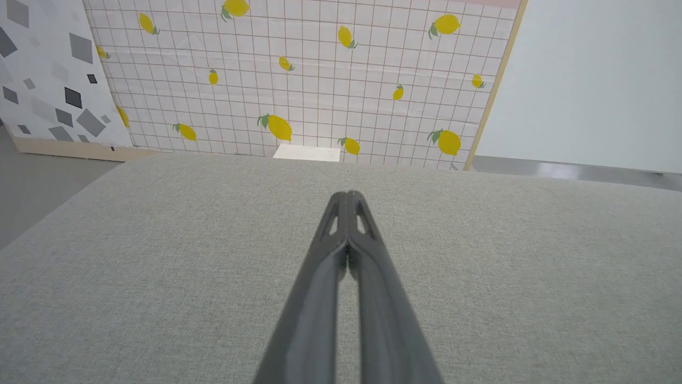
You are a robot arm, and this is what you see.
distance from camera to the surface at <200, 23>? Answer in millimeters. 741 mm
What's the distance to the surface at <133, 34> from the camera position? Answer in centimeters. 76.2 cm
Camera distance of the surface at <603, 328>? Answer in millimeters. 222 mm
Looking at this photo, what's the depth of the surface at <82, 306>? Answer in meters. 0.211 m
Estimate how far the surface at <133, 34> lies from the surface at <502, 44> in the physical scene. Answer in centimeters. 110.5 cm
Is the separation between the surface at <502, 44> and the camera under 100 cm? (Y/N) Y
